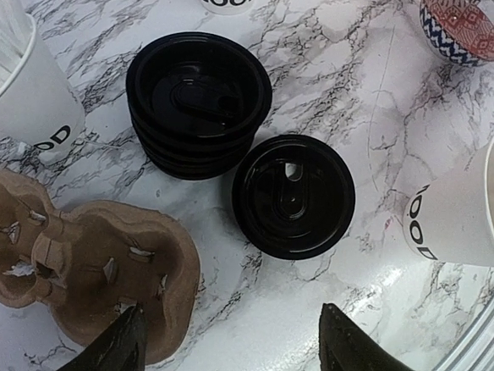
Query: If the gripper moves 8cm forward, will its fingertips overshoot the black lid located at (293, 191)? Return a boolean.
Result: False
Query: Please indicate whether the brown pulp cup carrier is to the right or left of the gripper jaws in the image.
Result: Left
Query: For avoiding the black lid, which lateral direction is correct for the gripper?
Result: Left
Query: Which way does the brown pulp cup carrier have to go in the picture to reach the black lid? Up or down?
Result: Up
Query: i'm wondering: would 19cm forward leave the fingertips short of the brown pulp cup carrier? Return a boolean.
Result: False
